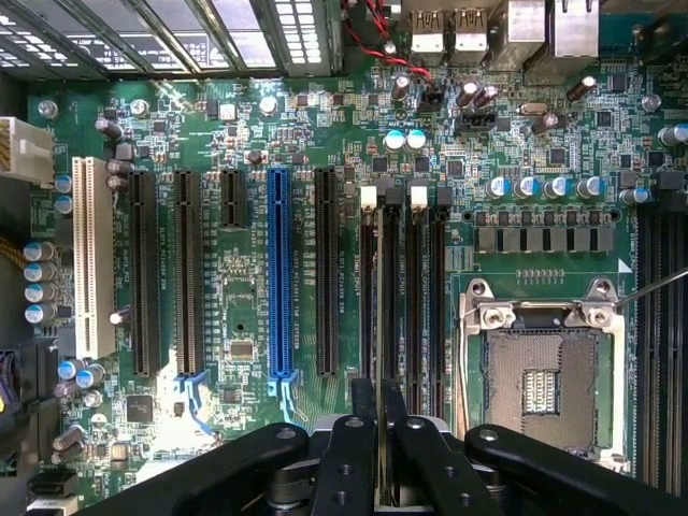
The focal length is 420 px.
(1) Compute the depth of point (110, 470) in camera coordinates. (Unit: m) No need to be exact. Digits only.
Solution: 0.19
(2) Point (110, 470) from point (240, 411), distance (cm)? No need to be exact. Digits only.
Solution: 7
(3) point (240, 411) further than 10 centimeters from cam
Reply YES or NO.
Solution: YES
